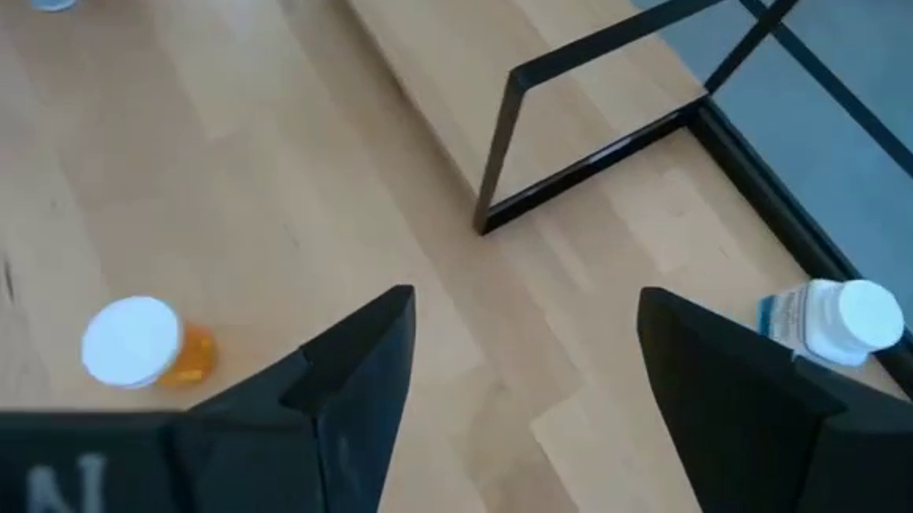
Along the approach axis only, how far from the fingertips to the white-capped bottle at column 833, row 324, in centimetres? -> 15.7 centimetres.
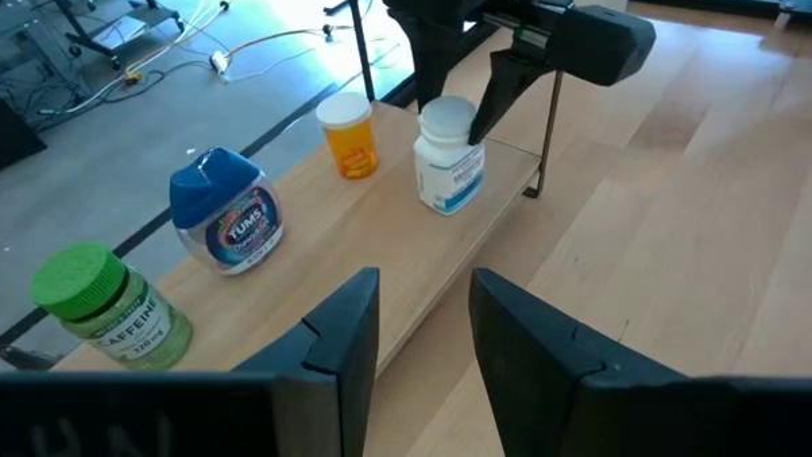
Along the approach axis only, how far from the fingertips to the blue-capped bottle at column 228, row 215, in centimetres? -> 16.9 centimetres.
